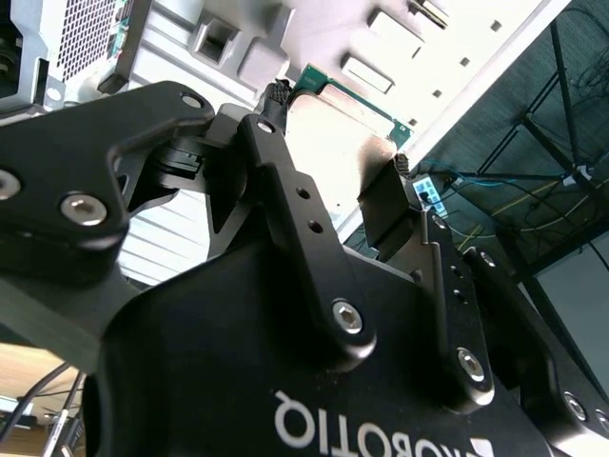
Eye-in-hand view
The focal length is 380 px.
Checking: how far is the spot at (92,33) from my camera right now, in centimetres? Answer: 29.4 centimetres
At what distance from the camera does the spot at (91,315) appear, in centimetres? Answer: 6.3 centimetres
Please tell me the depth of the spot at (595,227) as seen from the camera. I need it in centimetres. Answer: 118.0 centimetres
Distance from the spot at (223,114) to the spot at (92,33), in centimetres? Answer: 25.0 centimetres
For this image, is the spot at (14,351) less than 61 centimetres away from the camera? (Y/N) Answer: N
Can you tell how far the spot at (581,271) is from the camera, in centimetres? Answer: 118.2 centimetres
